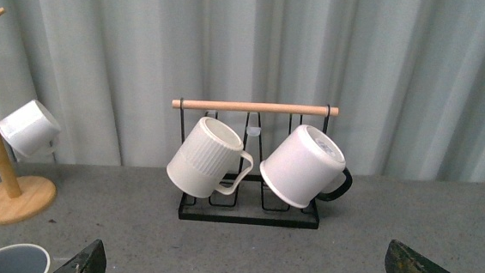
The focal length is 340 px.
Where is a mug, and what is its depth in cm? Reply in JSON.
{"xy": [197, 168], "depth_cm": 48.7}
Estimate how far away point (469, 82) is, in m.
0.568
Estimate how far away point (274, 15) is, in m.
0.572
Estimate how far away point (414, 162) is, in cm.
67.2
